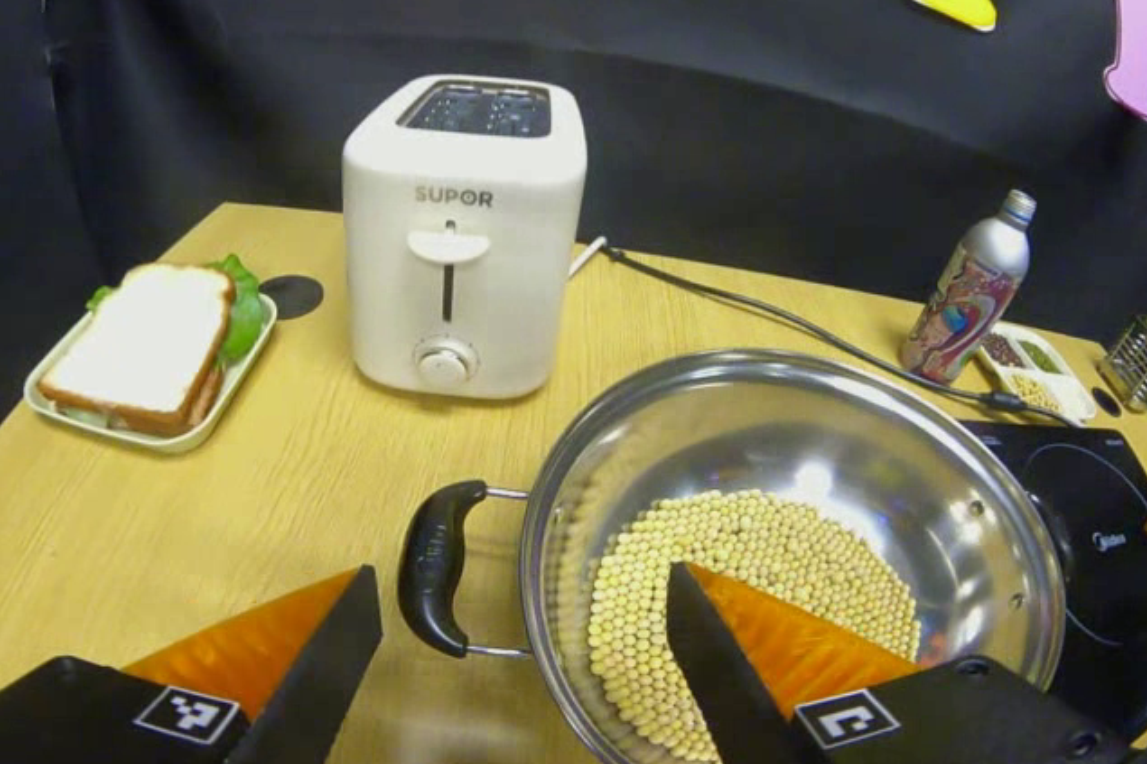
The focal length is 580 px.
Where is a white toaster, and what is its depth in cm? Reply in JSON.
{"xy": [468, 145], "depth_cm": 25.7}
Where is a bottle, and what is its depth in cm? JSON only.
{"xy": [974, 289], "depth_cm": 35.1}
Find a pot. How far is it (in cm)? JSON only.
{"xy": [734, 421], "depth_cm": 28.1}
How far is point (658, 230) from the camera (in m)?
0.58
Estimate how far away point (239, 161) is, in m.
0.52
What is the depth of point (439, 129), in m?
0.28
